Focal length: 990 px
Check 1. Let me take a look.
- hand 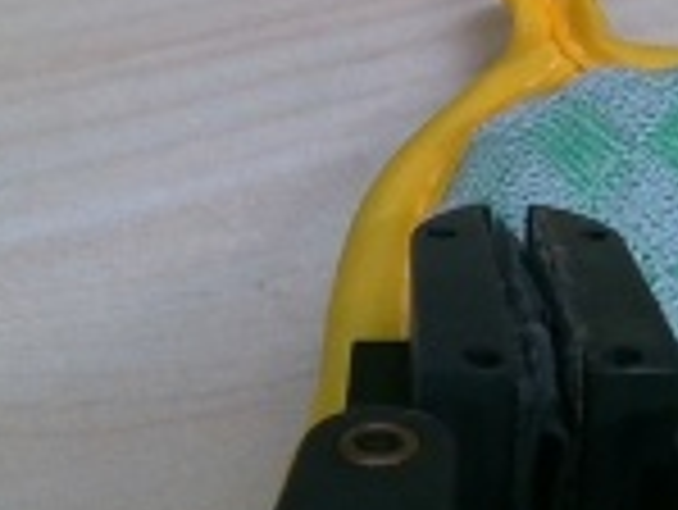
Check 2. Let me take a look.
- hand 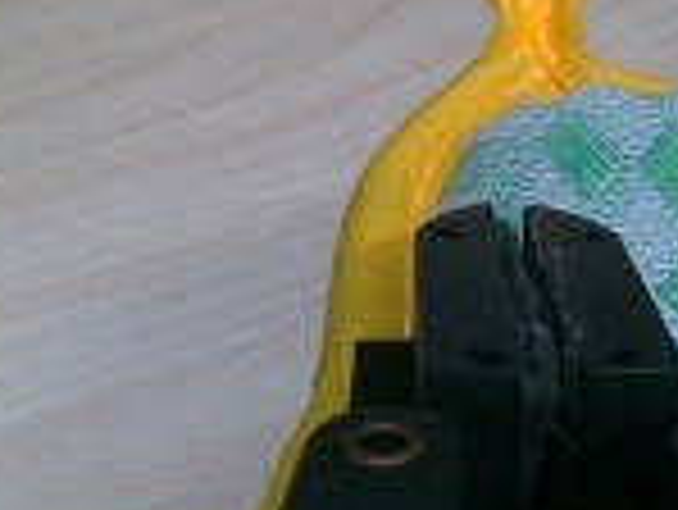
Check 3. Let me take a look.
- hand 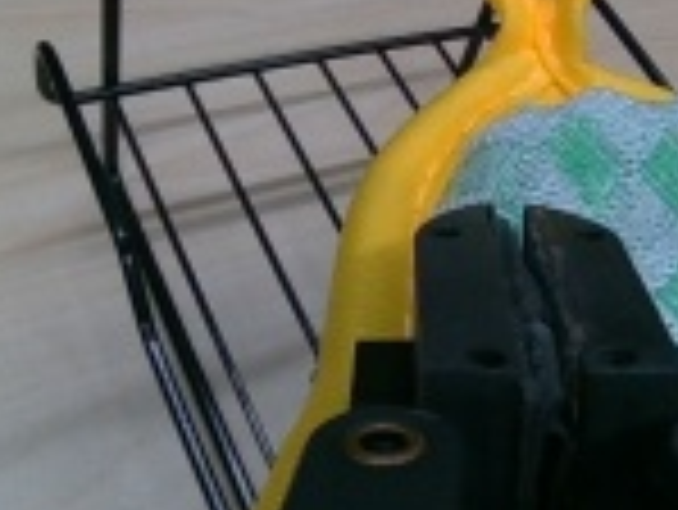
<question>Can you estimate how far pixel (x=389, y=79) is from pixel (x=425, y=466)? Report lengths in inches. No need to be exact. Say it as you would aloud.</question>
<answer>ten inches</answer>
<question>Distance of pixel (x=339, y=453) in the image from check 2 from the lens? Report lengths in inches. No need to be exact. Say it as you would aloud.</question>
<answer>three inches</answer>
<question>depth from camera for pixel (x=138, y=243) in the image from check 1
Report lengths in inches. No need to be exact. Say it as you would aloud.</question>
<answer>six inches</answer>
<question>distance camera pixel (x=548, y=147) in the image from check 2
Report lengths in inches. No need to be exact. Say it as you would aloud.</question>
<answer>five inches</answer>
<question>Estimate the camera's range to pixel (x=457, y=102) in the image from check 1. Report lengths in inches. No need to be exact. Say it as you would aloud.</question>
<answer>six inches</answer>
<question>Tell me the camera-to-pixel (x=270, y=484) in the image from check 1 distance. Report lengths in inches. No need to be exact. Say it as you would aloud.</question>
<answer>six inches</answer>
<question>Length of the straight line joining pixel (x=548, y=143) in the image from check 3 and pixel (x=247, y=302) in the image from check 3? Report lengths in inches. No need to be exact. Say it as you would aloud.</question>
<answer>five inches</answer>
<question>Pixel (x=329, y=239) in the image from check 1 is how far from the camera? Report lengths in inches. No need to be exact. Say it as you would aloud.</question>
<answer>six inches</answer>
